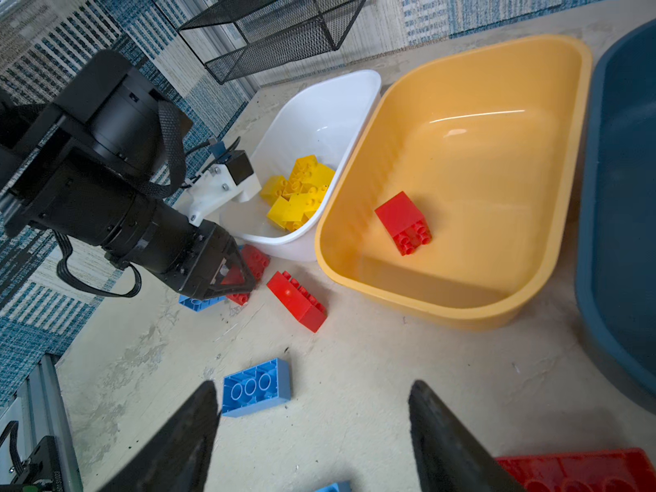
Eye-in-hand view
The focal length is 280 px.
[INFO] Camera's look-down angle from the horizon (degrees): 47 degrees
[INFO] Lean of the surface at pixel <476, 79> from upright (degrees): 8 degrees
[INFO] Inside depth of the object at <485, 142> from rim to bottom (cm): 6.5 cm
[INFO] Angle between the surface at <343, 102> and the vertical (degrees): 10 degrees
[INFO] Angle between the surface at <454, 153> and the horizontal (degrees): 2 degrees
